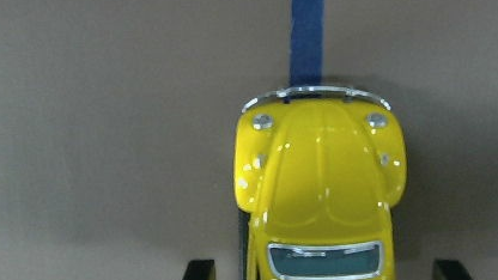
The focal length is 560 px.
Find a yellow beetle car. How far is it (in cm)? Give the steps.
Pixel: (320, 164)
Opposite edges: (244, 230), (390, 230)
Apparent size = 390 − 244 = 146 px
Real size ≈ 3.9 cm
Distance = focal length × real size / apparent size = 560 × 3.9 / 146 = 15.0 cm
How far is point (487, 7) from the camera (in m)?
0.169
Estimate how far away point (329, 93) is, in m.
0.166
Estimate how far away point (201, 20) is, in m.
0.166
